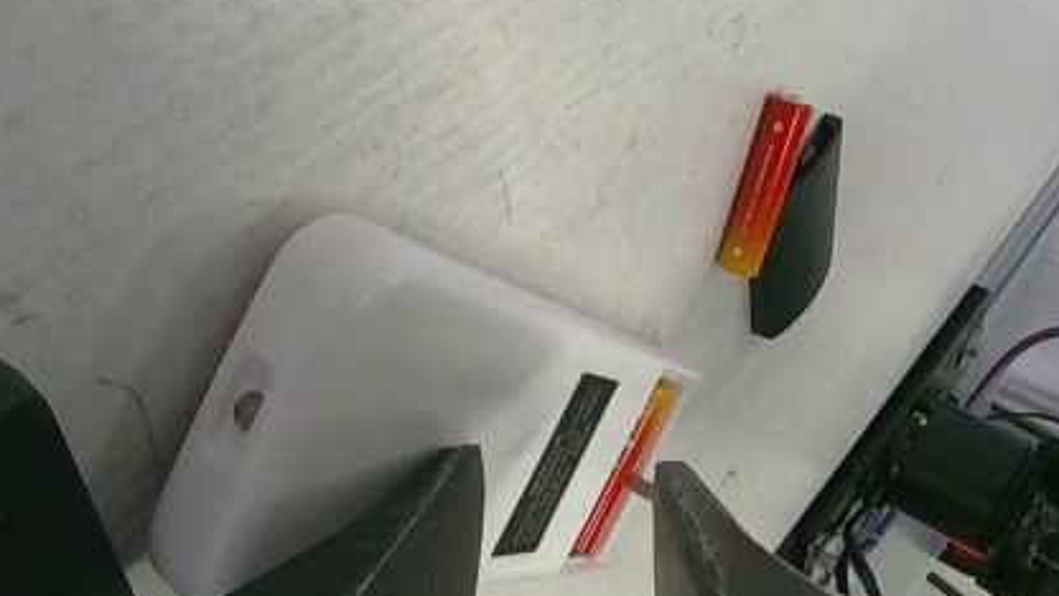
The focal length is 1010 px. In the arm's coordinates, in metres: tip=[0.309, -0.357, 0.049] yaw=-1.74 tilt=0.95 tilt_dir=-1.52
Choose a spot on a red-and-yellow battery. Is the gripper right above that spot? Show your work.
Red-and-yellow battery: pixel (780, 138)
Where the gripper would land: (475, 425)
Error right in the picture ~ 0.112 m
Error up in the picture ~ 0.000 m
Picture right, in the arm's axes = (cos(yaw), sin(yaw)) = (cos(-1.74), sin(-1.74)) = (-0.168, -0.986)
Picture up, in the arm's axes = (-sin(yaw), cos(yaw)) = (0.986, -0.168)
Move = error right * picture right + error up * picture up = 0.112 * (-0.168, -0.986) + 0.000 * (0.986, -0.168) = (-0.019, -0.110) m
New position = tip + move = (0.309, -0.357) + (-0.019, -0.110) = (0.290, -0.467) m
Length of the move = sqrt((-0.019)**2 + (-0.110)**2) = 0.112 m
Lined up (within 0.02 m)? 0.112 >= 0.02, so no
